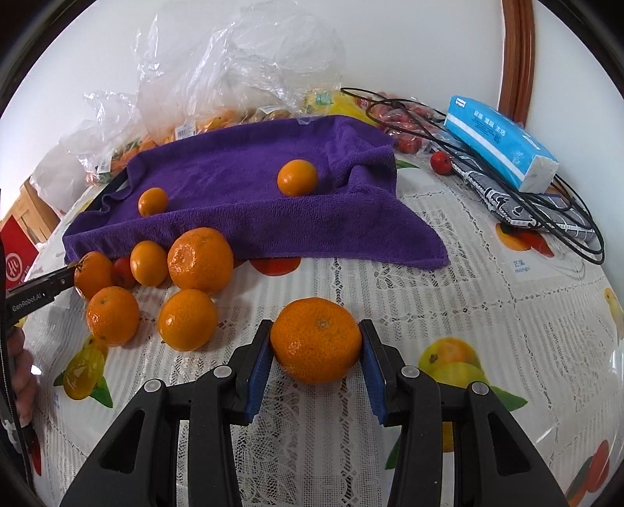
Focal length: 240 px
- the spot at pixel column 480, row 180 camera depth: 19 centimetres
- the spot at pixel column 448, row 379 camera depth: 10 centimetres
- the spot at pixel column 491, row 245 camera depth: 15 centimetres
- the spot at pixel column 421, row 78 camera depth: 34 centimetres
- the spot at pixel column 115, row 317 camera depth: 11 centimetres
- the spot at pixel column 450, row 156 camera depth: 23 centimetres
